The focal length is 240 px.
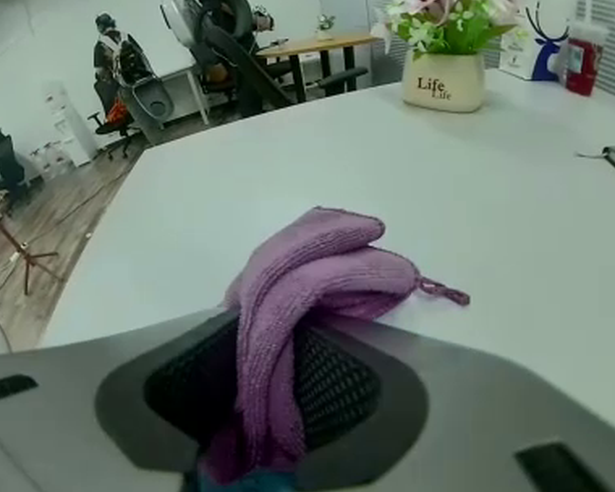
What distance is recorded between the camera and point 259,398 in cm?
10.6

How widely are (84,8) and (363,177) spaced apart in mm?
4295

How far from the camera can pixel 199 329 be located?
0.280 ft

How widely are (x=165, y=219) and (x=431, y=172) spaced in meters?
0.259

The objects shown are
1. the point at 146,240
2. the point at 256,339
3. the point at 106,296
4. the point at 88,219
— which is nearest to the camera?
the point at 256,339

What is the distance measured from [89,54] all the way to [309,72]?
311.8cm

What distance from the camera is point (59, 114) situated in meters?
2.071

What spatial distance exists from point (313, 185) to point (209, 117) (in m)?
3.310

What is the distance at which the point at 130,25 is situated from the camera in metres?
1.812

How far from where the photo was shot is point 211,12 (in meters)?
0.451

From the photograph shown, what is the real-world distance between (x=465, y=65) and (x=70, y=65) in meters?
4.453

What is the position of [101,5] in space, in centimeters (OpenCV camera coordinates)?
(-259.3, -301.2, 147.9)

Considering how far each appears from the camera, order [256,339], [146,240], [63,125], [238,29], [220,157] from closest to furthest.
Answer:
[256,339], [146,240], [220,157], [238,29], [63,125]

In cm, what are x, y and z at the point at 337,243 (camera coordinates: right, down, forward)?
(1.4, -0.1, 11.4)

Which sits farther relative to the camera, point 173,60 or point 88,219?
point 173,60

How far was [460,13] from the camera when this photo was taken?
0.599 feet

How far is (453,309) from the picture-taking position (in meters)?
0.130

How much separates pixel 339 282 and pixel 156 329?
72mm

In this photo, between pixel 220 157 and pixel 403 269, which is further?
pixel 220 157

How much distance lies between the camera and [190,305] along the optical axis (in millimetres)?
151

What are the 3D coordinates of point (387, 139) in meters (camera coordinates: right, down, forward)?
(0.096, -0.118, 0.263)

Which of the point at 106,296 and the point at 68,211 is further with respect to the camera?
the point at 68,211

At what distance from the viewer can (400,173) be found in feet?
0.713
